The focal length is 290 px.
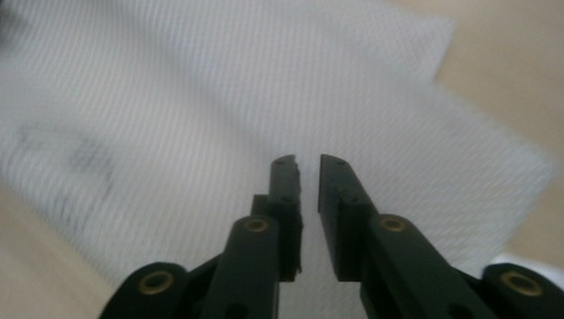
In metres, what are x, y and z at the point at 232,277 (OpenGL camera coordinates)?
(-0.009, -0.022, -0.053)

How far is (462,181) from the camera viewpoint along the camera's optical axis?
0.489 feet

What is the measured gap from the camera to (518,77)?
159 mm

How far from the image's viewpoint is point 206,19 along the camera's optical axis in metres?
0.17

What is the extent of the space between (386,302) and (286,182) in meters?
0.04

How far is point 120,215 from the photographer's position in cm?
14.8

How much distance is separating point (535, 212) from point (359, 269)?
12.7 centimetres

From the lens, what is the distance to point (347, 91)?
6.42 inches

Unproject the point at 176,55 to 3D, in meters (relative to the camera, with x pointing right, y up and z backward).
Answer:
(-0.064, 0.063, -0.175)

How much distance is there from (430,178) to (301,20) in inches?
4.57

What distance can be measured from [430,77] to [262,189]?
4.46 inches

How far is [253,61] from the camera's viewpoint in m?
0.17

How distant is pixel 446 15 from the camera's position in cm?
16.8

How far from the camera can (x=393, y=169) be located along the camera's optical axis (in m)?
0.15

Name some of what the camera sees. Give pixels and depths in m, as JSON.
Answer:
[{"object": "cloth", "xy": [200, 100], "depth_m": 0.168}]
